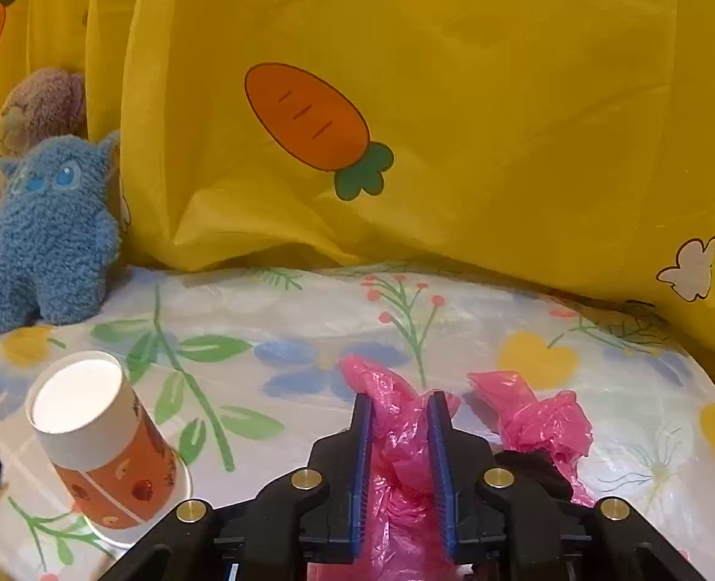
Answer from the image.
In this image, which is closer: the point at [165, 153] or the point at [407, 429]? Answer: The point at [407, 429]
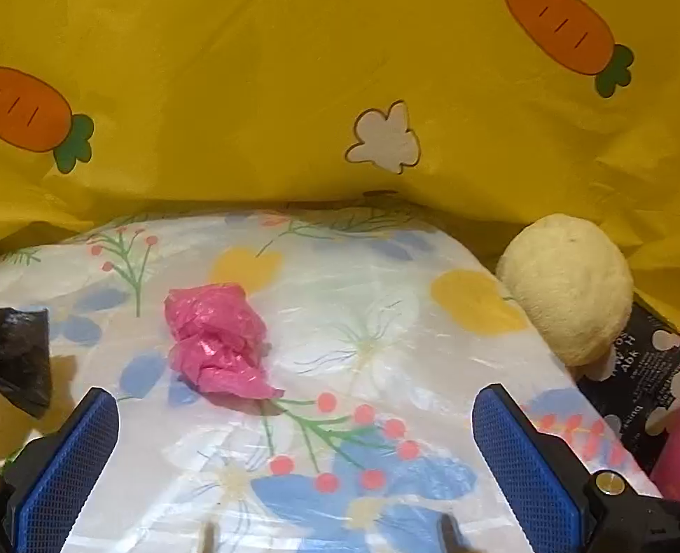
In this image, which is closer: the point at [161, 222] or the point at [454, 514]? Answer: The point at [454, 514]
